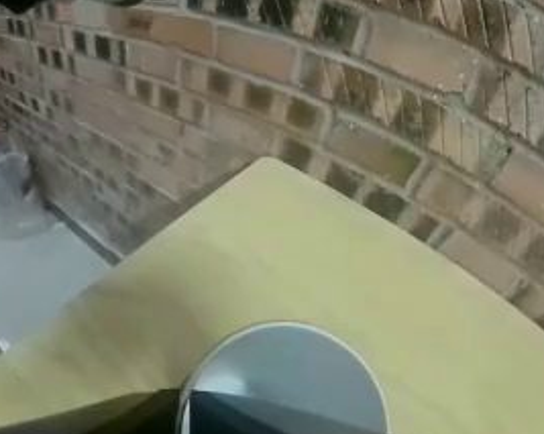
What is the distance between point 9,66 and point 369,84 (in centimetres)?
103.6

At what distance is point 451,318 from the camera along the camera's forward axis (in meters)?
0.332

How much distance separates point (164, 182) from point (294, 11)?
16.65 inches

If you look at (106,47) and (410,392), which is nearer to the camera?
(410,392)

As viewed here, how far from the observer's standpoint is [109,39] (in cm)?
47.5

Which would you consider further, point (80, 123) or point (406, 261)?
point (80, 123)

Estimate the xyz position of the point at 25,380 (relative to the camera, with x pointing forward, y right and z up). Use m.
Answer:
(0.167, -0.183, -0.127)

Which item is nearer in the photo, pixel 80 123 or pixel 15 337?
pixel 80 123

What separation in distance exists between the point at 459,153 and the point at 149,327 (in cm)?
36.5

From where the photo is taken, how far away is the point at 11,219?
0.941m

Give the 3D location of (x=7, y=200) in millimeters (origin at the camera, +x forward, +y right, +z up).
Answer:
(886, -985, 81)

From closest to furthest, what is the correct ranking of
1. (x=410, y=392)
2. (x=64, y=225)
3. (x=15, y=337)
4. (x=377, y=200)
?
(x=410, y=392)
(x=377, y=200)
(x=15, y=337)
(x=64, y=225)

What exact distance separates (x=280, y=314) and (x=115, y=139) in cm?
56.9

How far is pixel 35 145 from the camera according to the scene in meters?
0.887

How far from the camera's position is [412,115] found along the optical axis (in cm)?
34.0

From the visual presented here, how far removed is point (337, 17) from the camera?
12.52 inches

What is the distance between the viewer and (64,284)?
94.2cm

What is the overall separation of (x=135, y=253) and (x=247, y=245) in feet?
0.387

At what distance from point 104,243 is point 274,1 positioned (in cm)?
96.3

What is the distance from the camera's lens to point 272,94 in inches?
16.05

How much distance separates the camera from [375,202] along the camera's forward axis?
0.421m

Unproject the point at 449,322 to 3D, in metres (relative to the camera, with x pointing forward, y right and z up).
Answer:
(0.327, 0.201, -0.112)

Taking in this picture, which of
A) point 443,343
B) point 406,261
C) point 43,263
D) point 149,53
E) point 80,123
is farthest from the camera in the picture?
point 43,263
